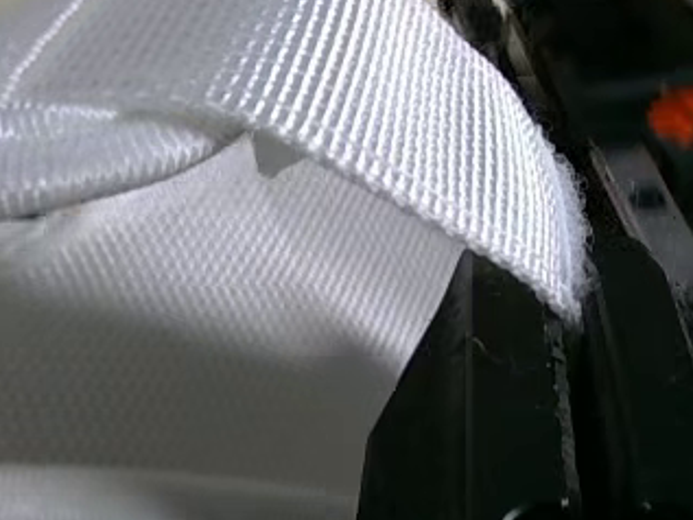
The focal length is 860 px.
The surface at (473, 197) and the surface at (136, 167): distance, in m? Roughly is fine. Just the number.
0.03

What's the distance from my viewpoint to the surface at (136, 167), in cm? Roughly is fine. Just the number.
8

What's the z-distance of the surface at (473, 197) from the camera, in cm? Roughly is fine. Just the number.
7

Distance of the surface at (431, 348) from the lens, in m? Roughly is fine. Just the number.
0.07

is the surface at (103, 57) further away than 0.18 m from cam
no

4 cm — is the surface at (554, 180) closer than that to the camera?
no

